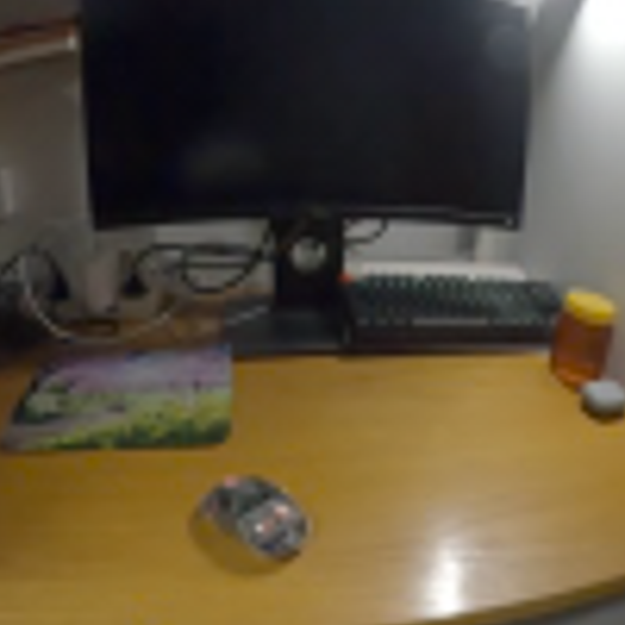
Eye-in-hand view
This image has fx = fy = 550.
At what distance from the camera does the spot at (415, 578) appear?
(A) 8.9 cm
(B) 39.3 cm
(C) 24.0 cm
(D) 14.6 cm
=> B
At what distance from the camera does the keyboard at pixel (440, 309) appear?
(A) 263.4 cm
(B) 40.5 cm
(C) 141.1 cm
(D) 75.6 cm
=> D
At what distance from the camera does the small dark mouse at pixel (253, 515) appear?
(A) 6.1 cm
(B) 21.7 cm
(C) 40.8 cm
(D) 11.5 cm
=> C
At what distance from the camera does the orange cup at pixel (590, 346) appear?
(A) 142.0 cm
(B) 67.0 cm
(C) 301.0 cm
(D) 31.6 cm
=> B
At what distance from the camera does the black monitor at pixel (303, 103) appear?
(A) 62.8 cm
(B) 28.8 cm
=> A
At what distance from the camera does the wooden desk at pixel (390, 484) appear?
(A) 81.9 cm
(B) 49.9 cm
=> B
